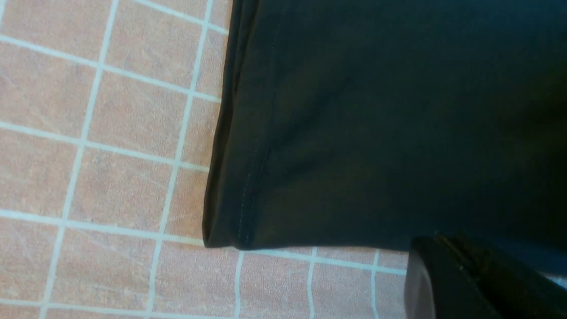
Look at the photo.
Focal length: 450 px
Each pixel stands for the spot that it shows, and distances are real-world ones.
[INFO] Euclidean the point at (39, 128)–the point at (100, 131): 1 in.
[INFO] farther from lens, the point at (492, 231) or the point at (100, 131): The point at (492, 231).
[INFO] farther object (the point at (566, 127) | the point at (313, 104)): The point at (566, 127).
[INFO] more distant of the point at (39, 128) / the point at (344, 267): The point at (344, 267).
